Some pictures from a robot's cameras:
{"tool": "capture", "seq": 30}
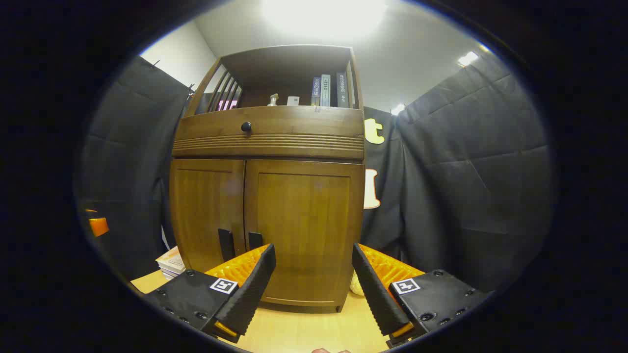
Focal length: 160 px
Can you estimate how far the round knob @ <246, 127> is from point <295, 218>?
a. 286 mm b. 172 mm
a
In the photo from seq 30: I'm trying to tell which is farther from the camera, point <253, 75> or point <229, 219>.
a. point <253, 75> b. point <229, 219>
a
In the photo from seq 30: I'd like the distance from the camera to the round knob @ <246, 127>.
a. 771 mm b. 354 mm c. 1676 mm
b
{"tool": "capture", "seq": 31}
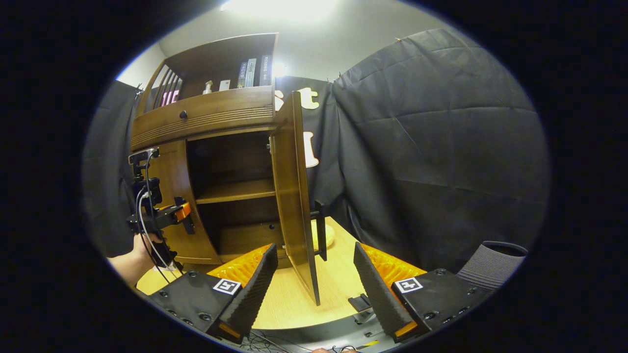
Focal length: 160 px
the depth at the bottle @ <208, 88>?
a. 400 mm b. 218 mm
a
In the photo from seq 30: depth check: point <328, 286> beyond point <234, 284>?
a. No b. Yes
b
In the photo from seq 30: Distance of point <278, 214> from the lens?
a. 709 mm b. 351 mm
b
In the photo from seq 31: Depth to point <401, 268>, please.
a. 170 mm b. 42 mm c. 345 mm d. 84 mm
d
